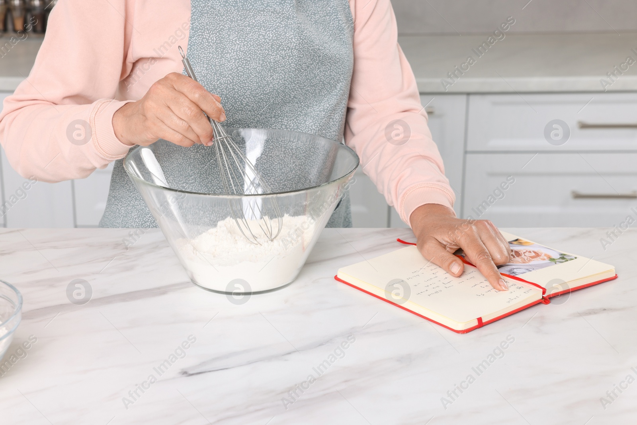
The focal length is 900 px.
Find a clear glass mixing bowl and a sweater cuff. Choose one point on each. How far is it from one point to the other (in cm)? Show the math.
Clear glass mixing bowl: pixel (212, 212), depth ≈ 100.3 cm
Sweater cuff: pixel (106, 130), depth ≈ 113.2 cm
Difference across the image ≈ 18.1 cm
Depth difference = 113.2 − 100.3 = 12.9 cm
Total distance = √(difference across the image² + depth difference²) = √(18.1² + 12.9²) = 22.2 cm
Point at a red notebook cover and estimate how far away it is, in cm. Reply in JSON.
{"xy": [479, 319], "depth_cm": 98.4}
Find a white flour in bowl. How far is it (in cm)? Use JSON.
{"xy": [247, 255], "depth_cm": 102.9}
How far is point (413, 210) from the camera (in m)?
1.232
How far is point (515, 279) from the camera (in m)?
1.072
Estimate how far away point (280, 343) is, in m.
0.950
